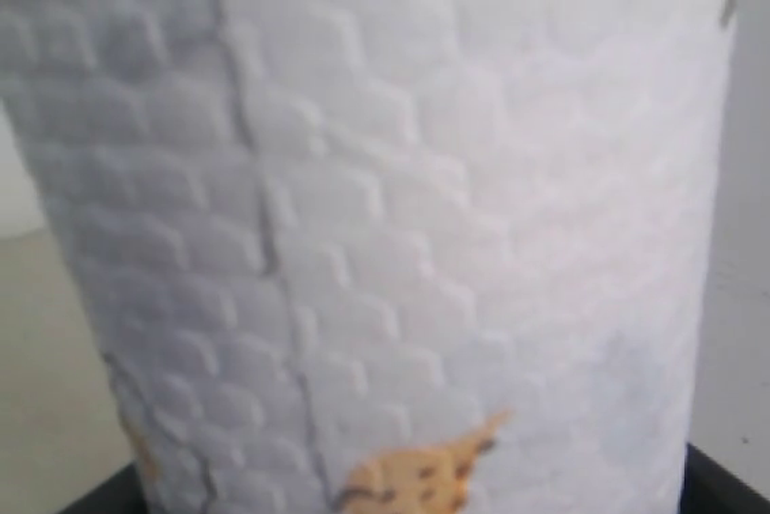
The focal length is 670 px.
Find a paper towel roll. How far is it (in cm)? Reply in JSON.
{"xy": [385, 241], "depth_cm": 5.2}
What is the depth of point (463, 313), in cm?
5.6
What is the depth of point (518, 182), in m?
0.052
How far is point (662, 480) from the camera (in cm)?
8.1
